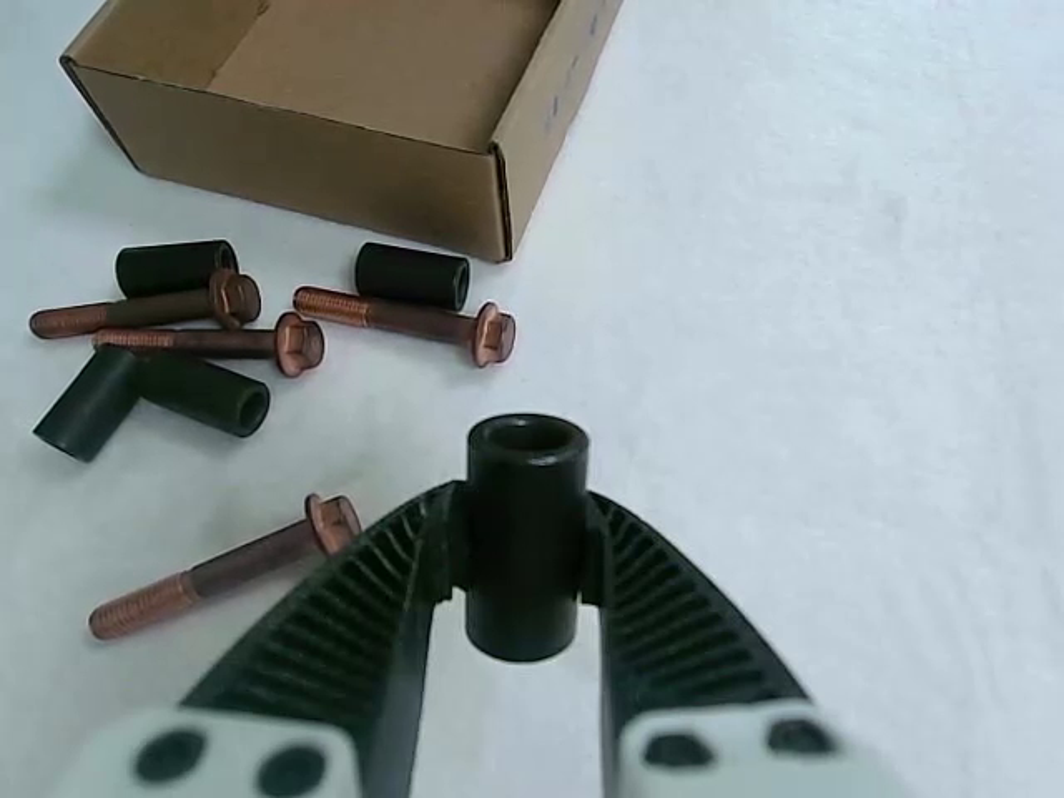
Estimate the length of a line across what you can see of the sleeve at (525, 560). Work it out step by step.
Actual size ≈ 4.6 cm
Endpoints: (522, 662), (531, 415)
Size in pixels = √((531 − 522)² + (662 − 415)²) = 247 px
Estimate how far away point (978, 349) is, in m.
0.238
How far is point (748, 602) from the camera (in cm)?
20.5
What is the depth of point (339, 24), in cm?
31.5
